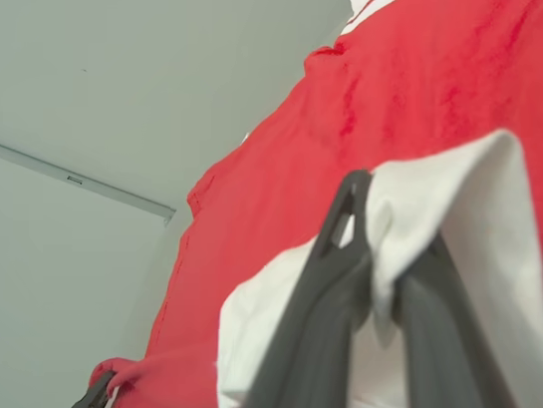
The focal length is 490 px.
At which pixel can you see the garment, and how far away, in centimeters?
[481, 35], 17.1 centimeters

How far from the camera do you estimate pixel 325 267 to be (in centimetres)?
8.2

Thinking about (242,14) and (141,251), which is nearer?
(242,14)

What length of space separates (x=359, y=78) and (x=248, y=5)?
532 mm

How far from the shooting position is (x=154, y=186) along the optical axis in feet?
4.17

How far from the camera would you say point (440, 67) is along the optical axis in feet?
0.62

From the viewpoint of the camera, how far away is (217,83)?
2.940 ft

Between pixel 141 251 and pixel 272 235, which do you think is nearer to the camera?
pixel 272 235

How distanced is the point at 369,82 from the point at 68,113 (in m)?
0.94

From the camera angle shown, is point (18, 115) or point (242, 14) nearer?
point (242, 14)

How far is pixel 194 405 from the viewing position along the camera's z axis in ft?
1.06

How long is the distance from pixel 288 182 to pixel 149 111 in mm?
763

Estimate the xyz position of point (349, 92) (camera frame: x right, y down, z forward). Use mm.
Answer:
(42, -60, 262)

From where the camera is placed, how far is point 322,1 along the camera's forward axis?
27.33 inches

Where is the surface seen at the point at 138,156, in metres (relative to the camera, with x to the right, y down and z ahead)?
(-0.290, -0.109, 1.161)

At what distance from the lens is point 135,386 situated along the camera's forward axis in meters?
0.43

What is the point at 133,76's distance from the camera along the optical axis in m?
0.92

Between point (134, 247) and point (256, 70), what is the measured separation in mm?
731
